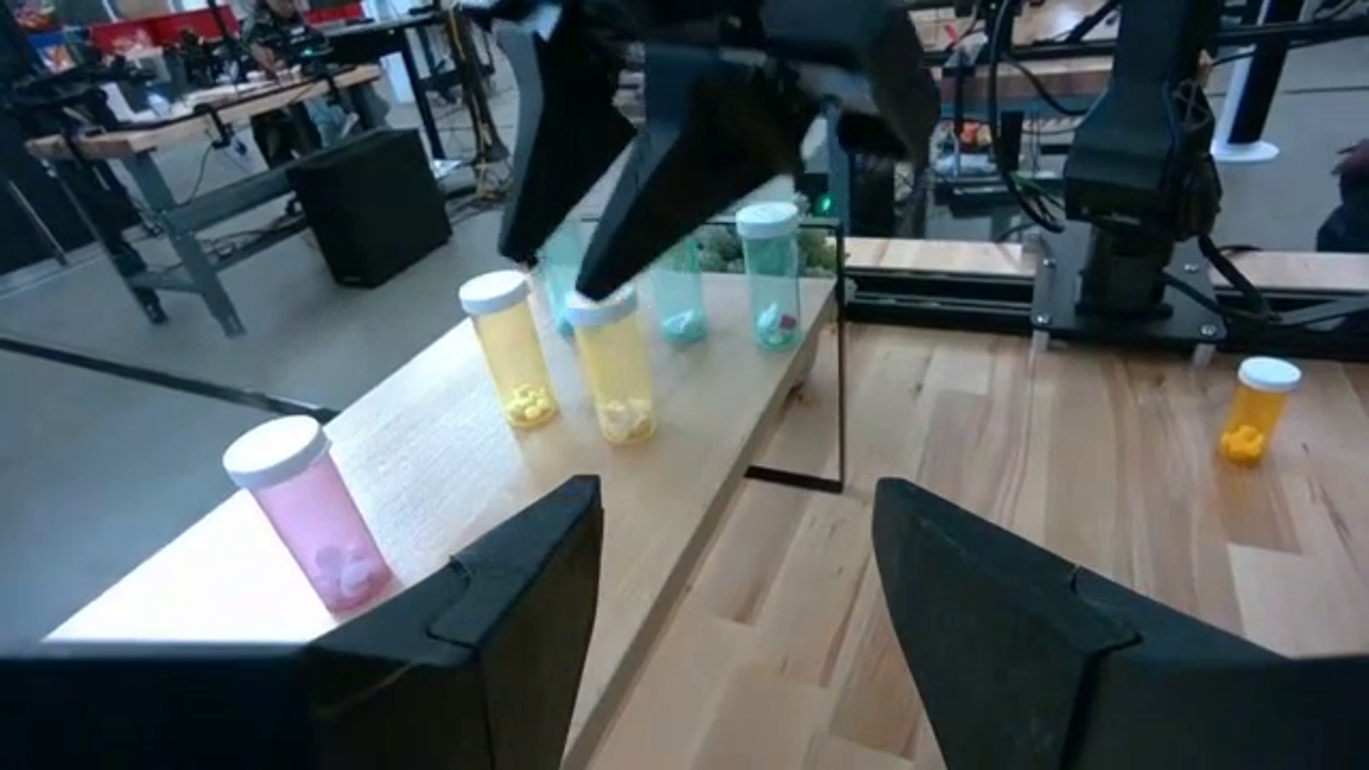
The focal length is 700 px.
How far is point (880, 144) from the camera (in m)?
0.20
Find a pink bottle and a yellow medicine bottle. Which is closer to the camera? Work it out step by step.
Pink bottle: at (279, 460), depth ≈ 19.1 cm
Yellow medicine bottle: at (497, 309), depth ≈ 27.1 cm
Compare the depths: 19.1 < 27.1
Closer: pink bottle
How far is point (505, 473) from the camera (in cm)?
27.0
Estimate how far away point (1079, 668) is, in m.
0.06
